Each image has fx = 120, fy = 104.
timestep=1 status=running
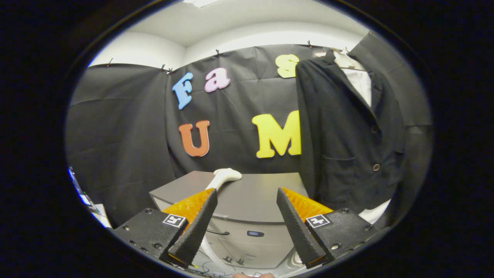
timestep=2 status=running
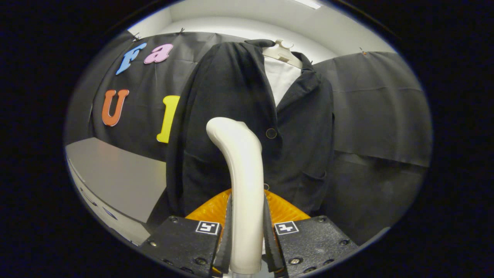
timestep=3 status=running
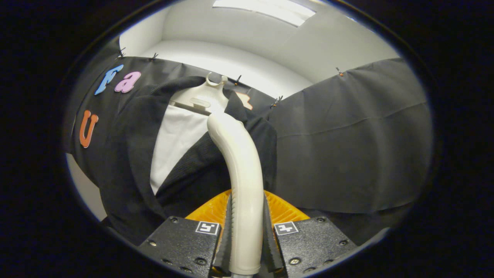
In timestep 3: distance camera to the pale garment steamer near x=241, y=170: 112 mm
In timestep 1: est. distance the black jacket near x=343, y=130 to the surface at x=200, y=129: 875 mm
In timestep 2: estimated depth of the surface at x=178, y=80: 556 mm
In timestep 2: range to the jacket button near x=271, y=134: 217 mm
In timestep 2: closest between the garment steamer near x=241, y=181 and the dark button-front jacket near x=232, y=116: the garment steamer
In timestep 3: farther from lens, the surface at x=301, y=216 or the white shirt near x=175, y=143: the white shirt near x=175, y=143
